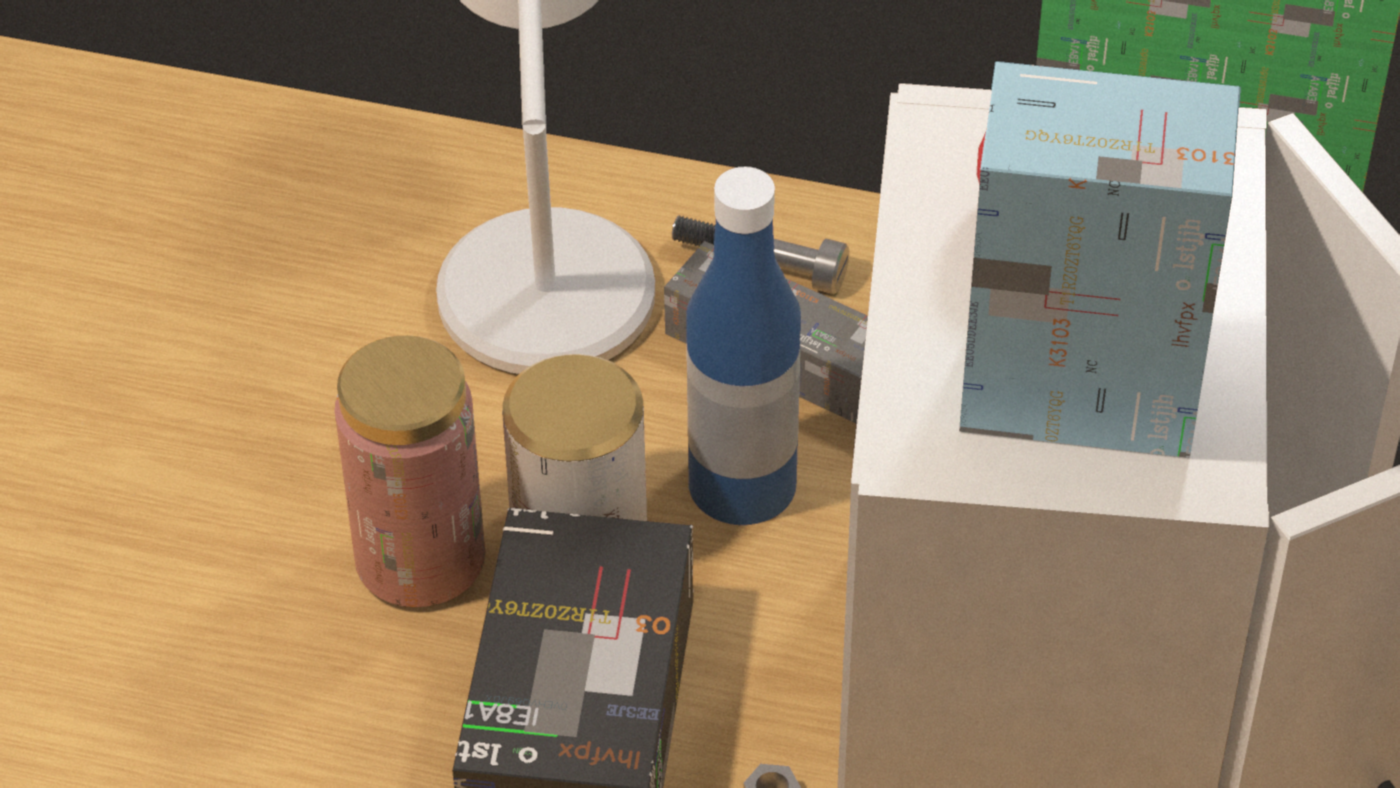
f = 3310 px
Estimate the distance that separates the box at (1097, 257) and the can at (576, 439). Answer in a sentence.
The vector from the box at (1097, 257) to the can at (576, 439) has a length of 0.45 metres.
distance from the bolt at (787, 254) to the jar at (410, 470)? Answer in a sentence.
From the bolt at (787, 254) to the jar at (410, 470) it is 0.33 metres.
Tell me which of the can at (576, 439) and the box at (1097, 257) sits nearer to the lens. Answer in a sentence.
When the can at (576, 439) and the box at (1097, 257) are compared by distance to the camera, the closer is the box.
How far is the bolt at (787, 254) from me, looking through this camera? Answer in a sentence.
The range from the camera to the bolt at (787, 254) is 1.92 metres.
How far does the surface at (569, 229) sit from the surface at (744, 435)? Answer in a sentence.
As the crow flies, the surface at (744, 435) to the surface at (569, 229) is 0.24 metres.
